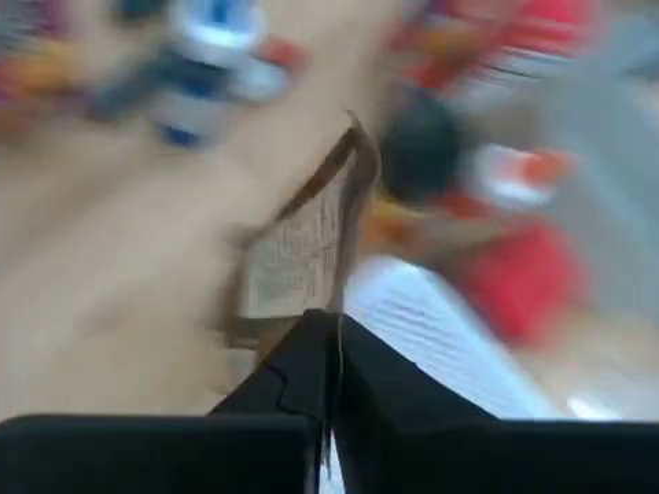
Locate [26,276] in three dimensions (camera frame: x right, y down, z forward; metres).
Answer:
(-0.152, 0.015, 0.209)

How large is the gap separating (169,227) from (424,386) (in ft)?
0.69

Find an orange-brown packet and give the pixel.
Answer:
(299, 254)

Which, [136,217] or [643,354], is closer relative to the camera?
[136,217]

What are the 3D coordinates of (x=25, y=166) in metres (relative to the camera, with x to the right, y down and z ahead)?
(-0.158, -0.042, 0.217)

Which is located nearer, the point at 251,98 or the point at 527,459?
the point at 527,459

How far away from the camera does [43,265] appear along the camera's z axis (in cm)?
21.4

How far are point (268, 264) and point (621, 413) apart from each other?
329 millimetres

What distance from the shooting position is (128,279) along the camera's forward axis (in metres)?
0.23

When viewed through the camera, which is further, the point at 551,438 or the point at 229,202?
the point at 229,202

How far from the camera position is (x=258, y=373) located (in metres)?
0.07

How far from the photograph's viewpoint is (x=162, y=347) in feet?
0.77

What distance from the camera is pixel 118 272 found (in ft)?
0.75

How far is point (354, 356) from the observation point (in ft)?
0.26

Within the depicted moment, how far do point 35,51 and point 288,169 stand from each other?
0.495ft

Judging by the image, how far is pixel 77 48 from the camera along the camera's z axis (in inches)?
9.42

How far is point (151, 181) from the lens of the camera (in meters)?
0.25

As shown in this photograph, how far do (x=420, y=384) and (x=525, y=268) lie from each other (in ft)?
0.67
